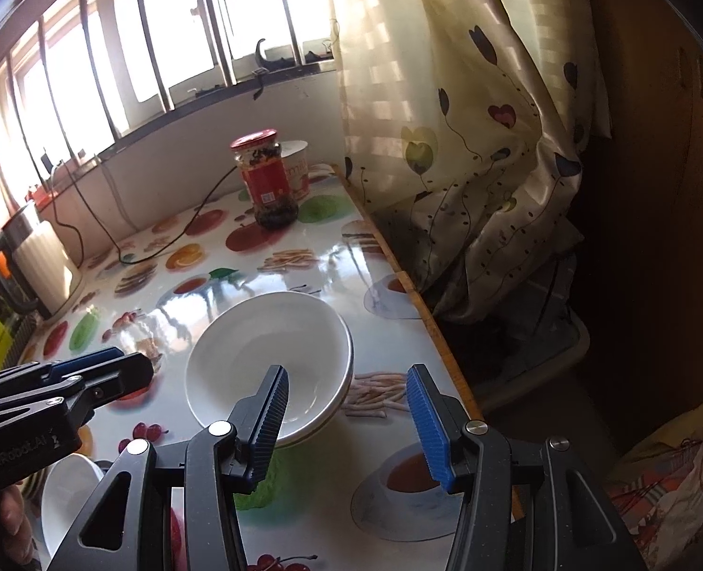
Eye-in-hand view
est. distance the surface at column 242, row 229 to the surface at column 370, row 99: 29 cm
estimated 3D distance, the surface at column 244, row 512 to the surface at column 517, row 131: 58 cm
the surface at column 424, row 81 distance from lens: 32 cm
